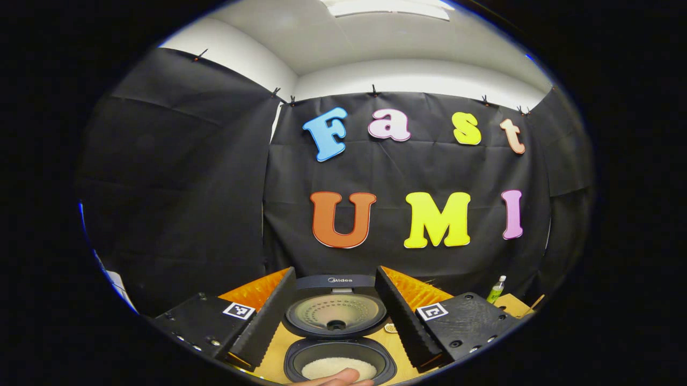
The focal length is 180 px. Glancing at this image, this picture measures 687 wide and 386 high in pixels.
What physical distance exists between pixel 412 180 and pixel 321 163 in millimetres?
479

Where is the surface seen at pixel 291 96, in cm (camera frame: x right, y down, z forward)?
(-36.3, -79.4, 99.2)

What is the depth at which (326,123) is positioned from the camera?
2.999ft

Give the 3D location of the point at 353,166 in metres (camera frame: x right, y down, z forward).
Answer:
(0.056, -0.161, 0.851)

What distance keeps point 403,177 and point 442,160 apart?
0.791ft

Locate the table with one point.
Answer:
(273,354)

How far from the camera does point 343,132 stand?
2.902 ft

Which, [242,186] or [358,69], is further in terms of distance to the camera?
[358,69]

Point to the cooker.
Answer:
(338, 354)

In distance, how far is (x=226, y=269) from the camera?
600 millimetres

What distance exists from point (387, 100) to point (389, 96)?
4.3 centimetres

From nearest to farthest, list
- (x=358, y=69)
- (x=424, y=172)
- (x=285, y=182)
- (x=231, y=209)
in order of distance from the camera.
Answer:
1. (x=231, y=209)
2. (x=424, y=172)
3. (x=285, y=182)
4. (x=358, y=69)

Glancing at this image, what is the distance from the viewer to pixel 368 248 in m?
0.755

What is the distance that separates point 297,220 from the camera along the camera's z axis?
82.8 centimetres

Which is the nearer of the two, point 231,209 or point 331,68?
point 231,209

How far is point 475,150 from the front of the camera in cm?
69.2

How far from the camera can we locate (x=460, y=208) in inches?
27.15

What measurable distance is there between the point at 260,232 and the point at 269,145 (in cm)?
57.2

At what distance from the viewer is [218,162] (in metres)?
0.621
